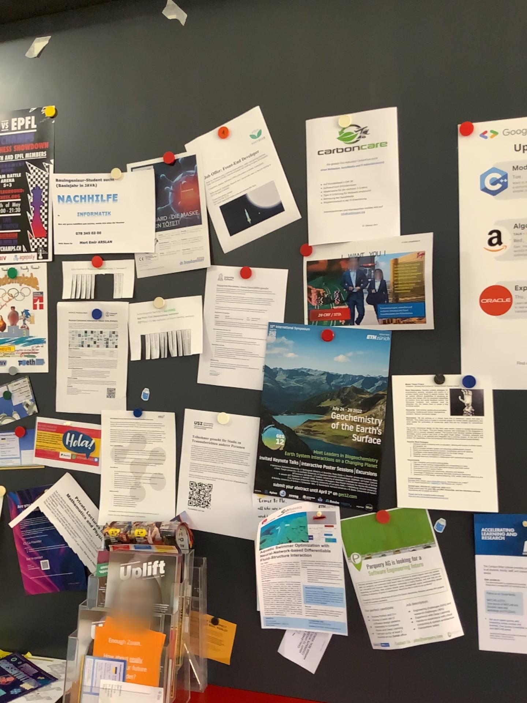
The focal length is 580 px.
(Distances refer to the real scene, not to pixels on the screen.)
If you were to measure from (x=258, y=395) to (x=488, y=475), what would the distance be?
1.79 ft

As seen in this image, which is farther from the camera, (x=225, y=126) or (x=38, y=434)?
(x=38, y=434)

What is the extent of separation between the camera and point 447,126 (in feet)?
4.27

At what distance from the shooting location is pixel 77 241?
5.14 ft

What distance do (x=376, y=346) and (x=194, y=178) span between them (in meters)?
0.62

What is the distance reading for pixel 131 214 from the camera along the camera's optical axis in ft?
4.99

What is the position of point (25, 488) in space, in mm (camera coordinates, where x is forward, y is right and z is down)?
(1611, -655, 399)

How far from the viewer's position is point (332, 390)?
1.37 meters

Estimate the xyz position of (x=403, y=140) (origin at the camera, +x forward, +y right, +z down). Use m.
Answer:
(1.33, 0.32, -0.46)

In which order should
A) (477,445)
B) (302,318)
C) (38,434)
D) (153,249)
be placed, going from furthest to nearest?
(38,434)
(153,249)
(302,318)
(477,445)

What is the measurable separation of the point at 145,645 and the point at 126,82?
137 cm

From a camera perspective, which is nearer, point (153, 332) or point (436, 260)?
point (436, 260)

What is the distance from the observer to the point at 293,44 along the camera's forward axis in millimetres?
1399

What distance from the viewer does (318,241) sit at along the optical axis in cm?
138

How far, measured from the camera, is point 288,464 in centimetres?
139

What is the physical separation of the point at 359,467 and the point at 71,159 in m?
1.10

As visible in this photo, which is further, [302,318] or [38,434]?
[38,434]

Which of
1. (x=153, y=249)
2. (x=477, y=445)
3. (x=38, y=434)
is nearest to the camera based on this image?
(x=477, y=445)

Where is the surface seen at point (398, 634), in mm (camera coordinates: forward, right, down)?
(1297, 301, 644)

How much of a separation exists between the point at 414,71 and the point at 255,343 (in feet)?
2.36

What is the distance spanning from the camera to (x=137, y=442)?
4.96ft

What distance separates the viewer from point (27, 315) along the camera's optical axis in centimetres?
162

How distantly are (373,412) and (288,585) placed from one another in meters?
0.46
